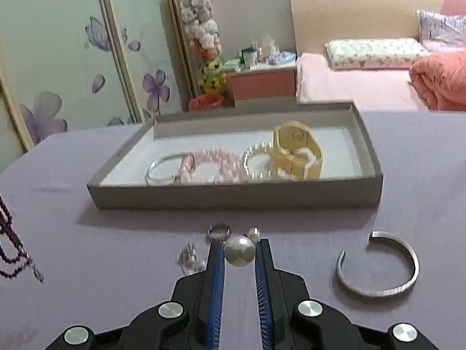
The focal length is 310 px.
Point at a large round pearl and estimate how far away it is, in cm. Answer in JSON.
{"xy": [239, 250], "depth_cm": 12.0}
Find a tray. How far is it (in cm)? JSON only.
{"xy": [350, 180], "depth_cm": 26.6}
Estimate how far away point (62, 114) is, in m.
1.149
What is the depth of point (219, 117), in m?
0.481
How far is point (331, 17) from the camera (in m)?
1.903
